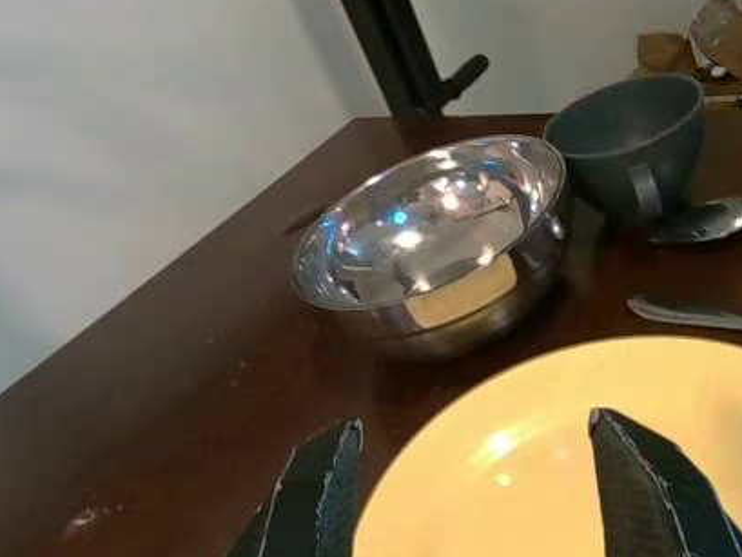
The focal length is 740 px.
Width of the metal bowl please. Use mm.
139

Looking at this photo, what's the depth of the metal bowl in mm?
442

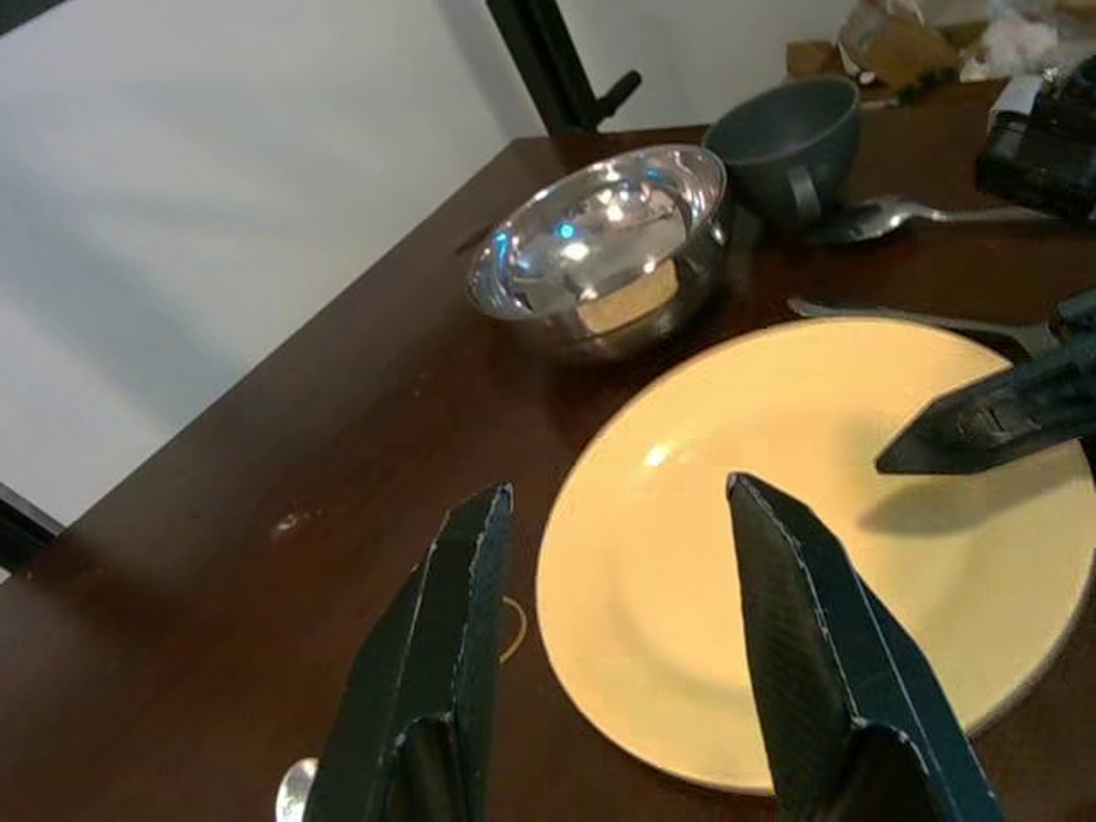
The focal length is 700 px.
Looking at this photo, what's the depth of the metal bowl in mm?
437

